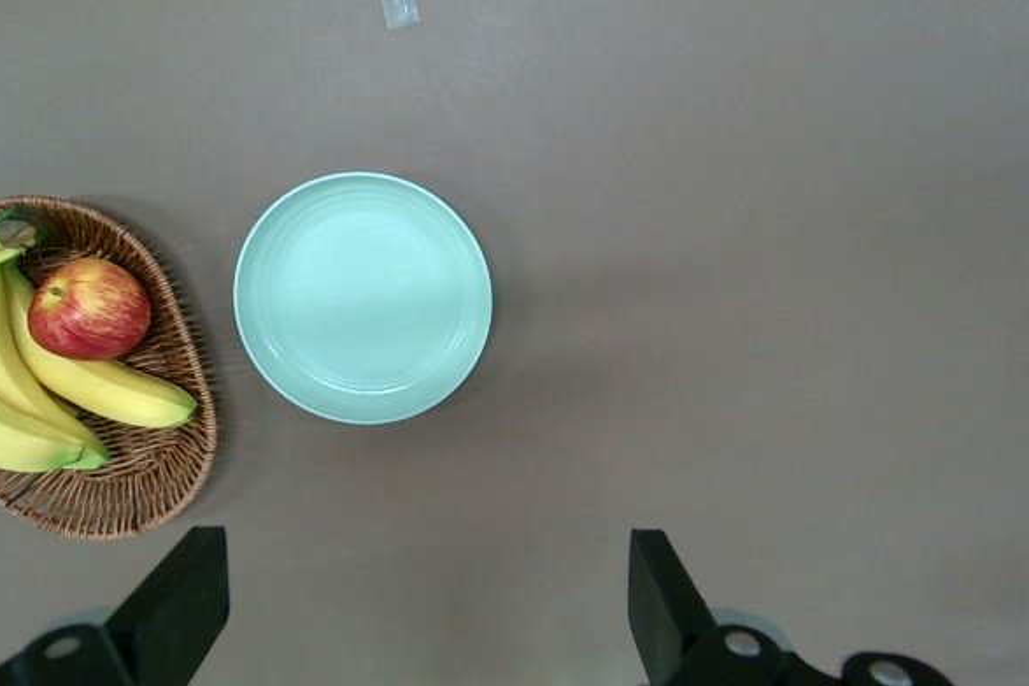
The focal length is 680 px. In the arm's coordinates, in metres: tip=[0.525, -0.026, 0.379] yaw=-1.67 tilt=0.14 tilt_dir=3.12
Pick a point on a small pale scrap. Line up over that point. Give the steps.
Small pale scrap: at (400, 6)
Where the gripper would land: (454, 257)
Error right in the picture ~ -0.035 m
Error up in the picture ~ 0.185 m
Picture right, in the arm's axes = (cos(yaw), sin(yaw)) = (cos(-1.67), sin(-1.67)) = (-0.099, -0.995)
Picture up, in the arm's axes = (-sin(yaw), cos(yaw)) = (0.995, -0.099)
Move = error right * picture right + error up * picture up = -0.035 * (-0.099, -0.995) + 0.185 * (0.995, -0.099) = (0.188, 0.017) m
New position = tip + move = (0.525, -0.026) + (0.188, 0.017) = (0.713, -0.009) m
Length of the move = sqrt(0.188**2 + 0.017**2) = 0.189 m
Lined up before moving (within 0.02 m)? 0.189 >= 0.02, so no
